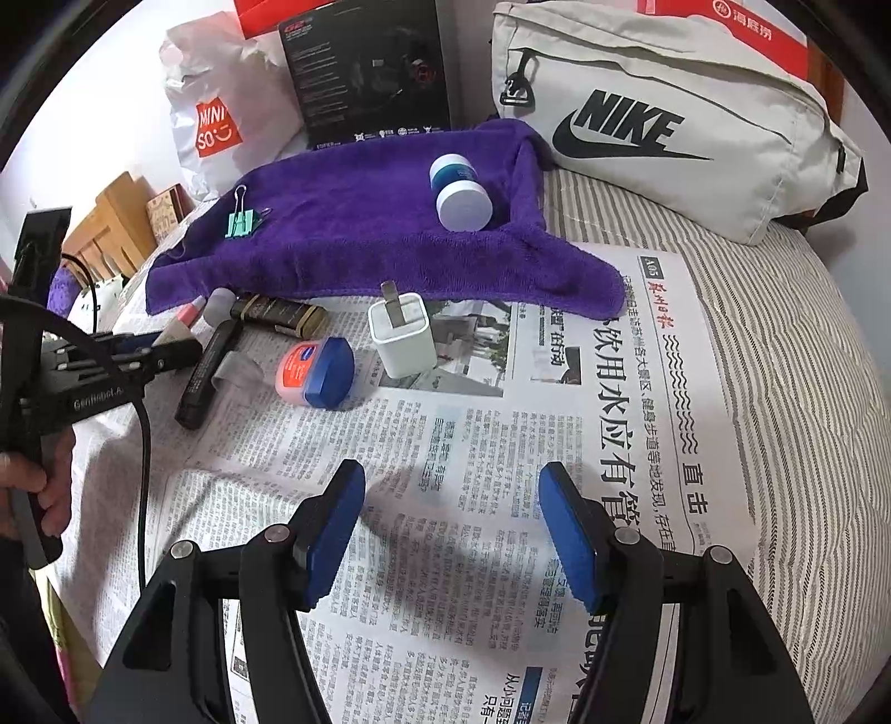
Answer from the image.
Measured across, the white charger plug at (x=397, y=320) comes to 2.6 cm.
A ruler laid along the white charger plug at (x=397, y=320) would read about 4.5 cm.
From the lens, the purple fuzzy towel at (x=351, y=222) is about 24.9 cm away.
